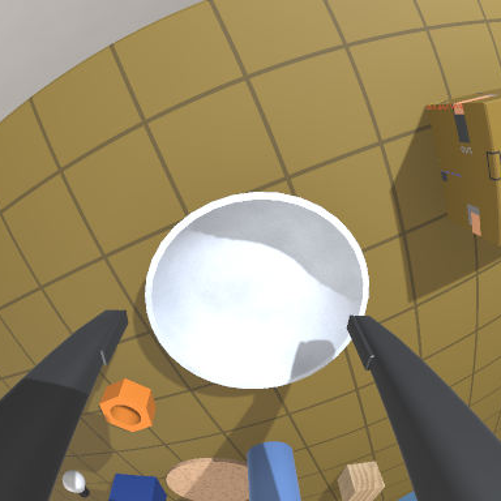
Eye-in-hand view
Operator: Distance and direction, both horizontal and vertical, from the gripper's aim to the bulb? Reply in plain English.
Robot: The offset is 15.7 cm left and 21.1 cm down.
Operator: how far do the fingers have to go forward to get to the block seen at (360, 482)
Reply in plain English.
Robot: About 1.3 cm.
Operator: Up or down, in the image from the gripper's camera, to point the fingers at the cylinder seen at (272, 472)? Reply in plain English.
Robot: That's a move down.
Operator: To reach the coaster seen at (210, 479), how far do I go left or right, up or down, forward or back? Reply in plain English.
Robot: 2.6 cm left, 19.6 cm down and 2.6 cm forward from the fingertips.
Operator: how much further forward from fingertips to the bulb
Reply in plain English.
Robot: 0.8 cm ahead.
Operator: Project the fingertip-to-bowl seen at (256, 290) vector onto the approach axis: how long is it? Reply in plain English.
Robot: About 3.3 cm.
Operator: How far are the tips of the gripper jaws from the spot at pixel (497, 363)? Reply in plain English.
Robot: approx 24.5 cm
